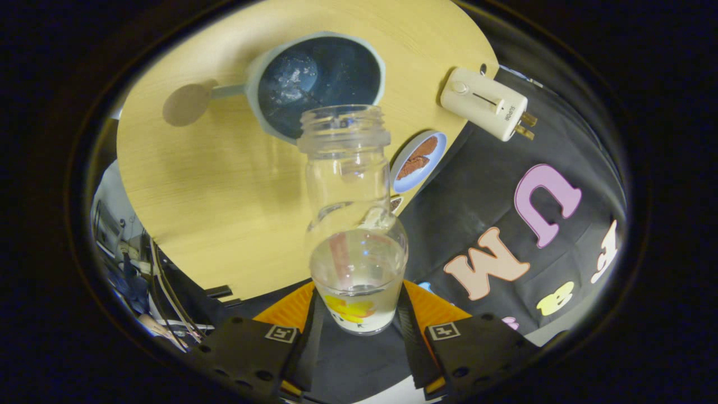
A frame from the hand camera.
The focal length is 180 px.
Say which is nearer to the lens: the spot at <267, 255> or the spot at <314, 133>. The spot at <314, 133>.
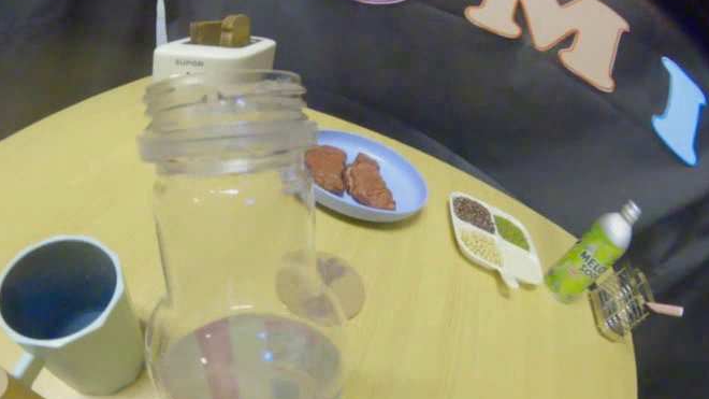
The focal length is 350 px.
Say which is nearer to the lens: the spot at <169, 383> or the spot at <519, 190>. The spot at <169, 383>.
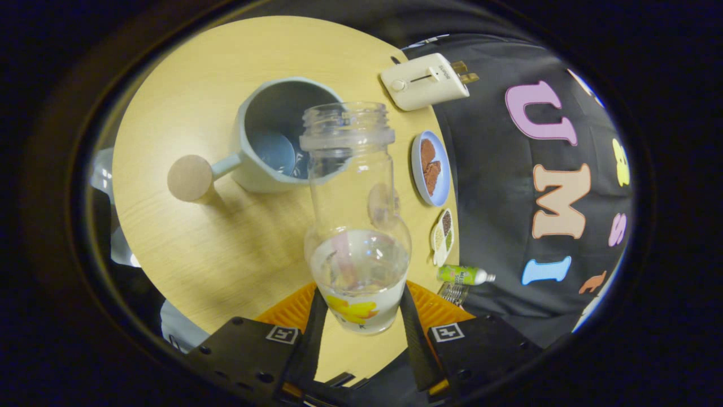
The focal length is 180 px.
Say which is nearer to the lens: the spot at <320, 245> or the spot at <310, 116>. The spot at <310, 116>.
